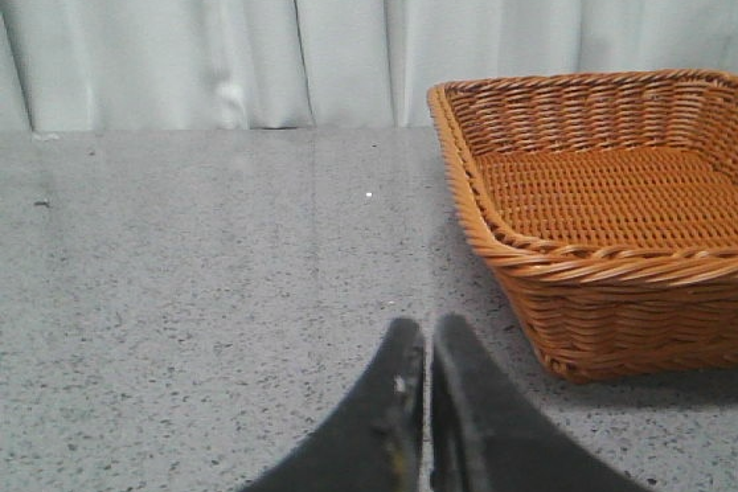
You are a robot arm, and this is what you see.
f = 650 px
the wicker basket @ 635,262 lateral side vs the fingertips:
Right
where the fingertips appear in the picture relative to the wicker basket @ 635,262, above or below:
Below
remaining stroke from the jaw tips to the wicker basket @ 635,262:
96 millimetres
